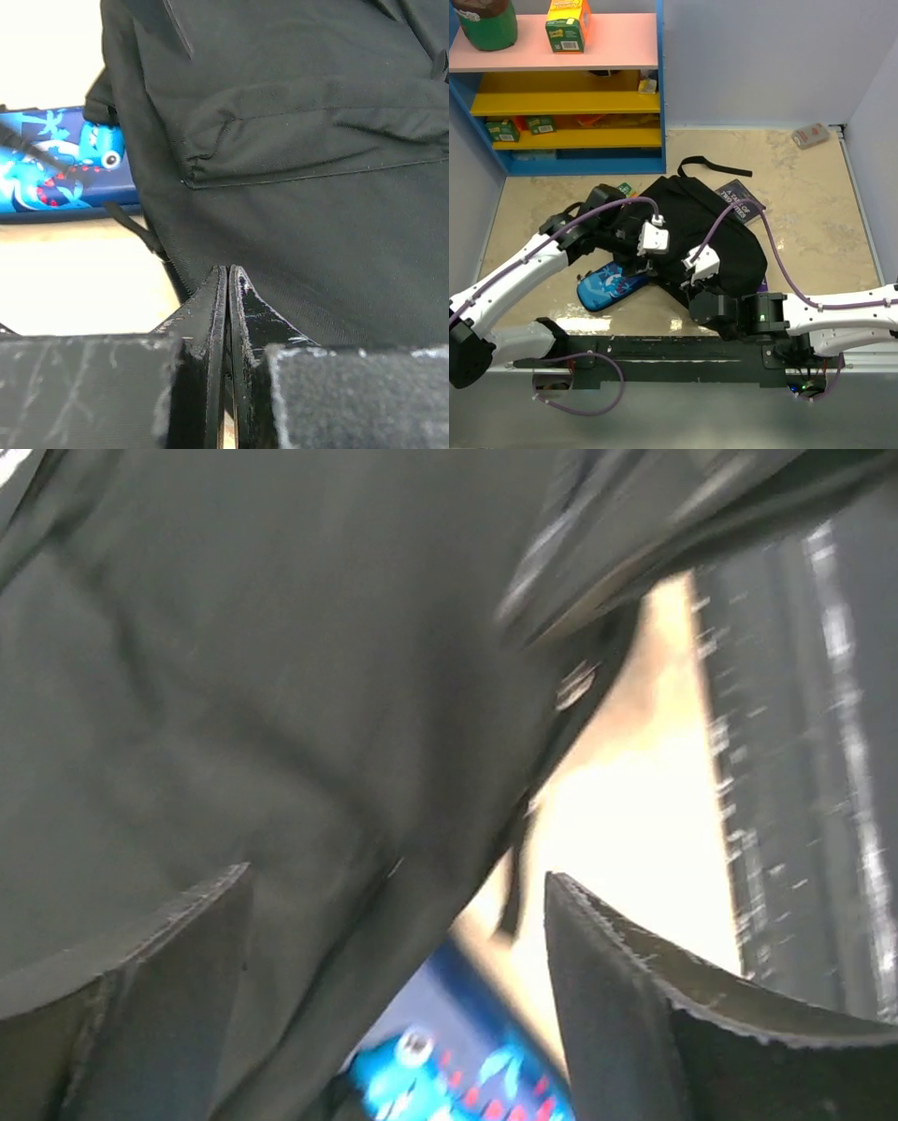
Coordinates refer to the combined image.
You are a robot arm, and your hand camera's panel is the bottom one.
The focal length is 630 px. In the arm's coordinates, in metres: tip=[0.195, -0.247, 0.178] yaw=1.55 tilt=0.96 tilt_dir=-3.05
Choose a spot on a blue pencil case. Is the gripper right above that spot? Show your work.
Blue pencil case: pixel (455, 1098)
Spot straight below the gripper: (444, 871)
Error right in the picture ≈ 0.002 m
Error up in the picture ≈ -0.095 m
Picture right, in the arm's axes = (cos(yaw), sin(yaw)) = (cos(1.55), sin(1.55)) = (0.021, 1.000)
Picture up, in the arm's axes = (-sin(yaw), cos(yaw)) = (-1.000, 0.021)
Move = error right × picture right + error up × picture up = 0.002 × (0.021, 1.000) + (-0.095) × (-1.000, 0.021) = (0.095, 0.000) m
Target = tip + move = (0.195, -0.247) + (0.095, 0.000) = (0.290, -0.247) m
Distance to move = √(0.095² + 0.000²) = 0.095 m
Lined up (within 0.02 m)? 0.095 ≥ 0.02, so no
